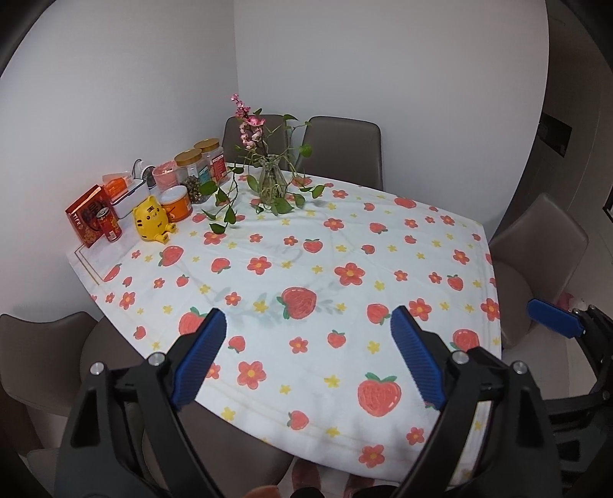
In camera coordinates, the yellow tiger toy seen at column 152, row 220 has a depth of 23 in.
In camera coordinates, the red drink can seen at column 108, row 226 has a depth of 23 in.
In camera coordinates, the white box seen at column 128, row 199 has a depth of 28 in.
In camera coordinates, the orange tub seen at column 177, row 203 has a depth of 25 in.
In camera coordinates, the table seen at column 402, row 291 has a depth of 19 in.
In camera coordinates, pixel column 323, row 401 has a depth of 13 in.
